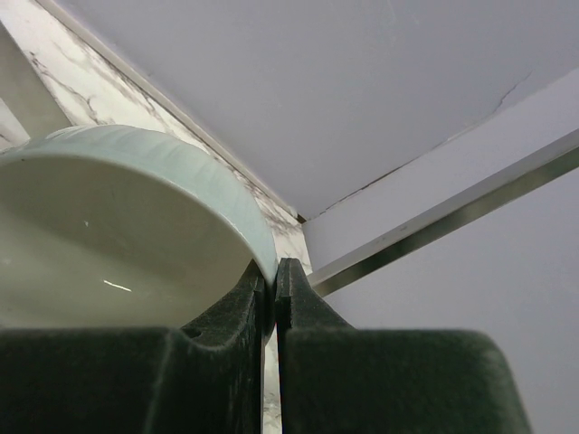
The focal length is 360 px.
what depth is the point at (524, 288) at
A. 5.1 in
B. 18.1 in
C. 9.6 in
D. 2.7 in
B
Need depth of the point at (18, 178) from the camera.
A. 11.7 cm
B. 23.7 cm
A
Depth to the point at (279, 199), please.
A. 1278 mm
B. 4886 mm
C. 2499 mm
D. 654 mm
D
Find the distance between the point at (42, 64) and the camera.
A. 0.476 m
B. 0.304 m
B
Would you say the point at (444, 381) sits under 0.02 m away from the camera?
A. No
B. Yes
A
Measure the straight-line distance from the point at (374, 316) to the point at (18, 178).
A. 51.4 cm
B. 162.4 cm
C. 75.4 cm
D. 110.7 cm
A
